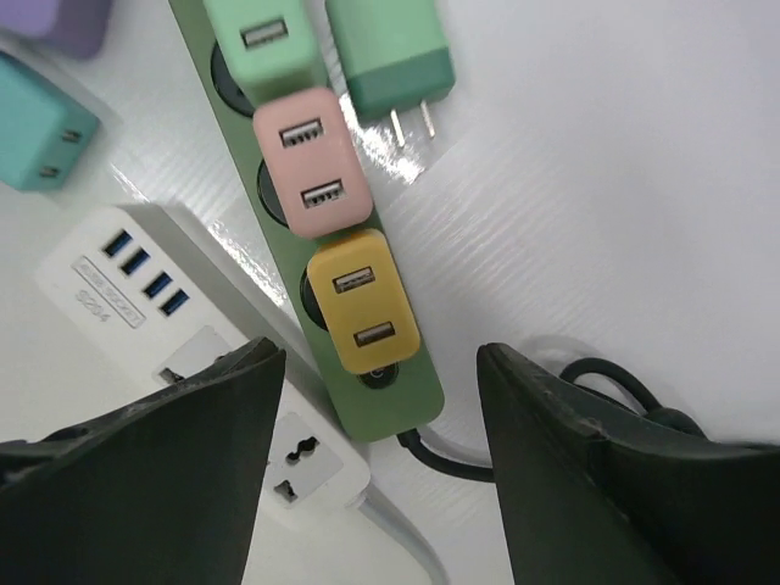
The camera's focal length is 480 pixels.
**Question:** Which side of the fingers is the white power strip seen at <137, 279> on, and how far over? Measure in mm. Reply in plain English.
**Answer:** Something like 96 mm left.

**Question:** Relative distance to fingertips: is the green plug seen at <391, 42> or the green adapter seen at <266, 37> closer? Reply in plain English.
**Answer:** That's the green adapter.

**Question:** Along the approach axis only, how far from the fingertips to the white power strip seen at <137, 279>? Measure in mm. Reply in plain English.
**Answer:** About 42 mm along the axis.

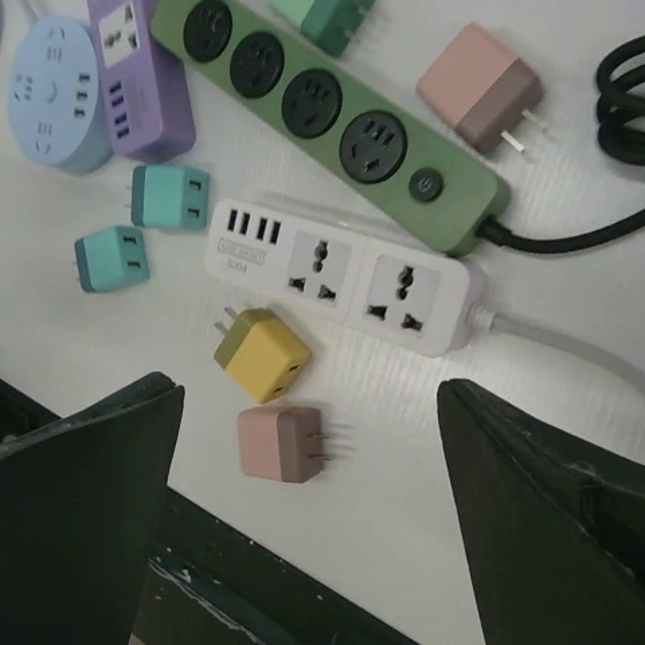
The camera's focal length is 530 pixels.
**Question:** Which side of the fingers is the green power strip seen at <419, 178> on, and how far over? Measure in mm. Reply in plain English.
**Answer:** Something like 52 mm right.

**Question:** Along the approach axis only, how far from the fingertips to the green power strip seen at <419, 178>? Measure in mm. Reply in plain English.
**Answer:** About 134 mm along the axis.

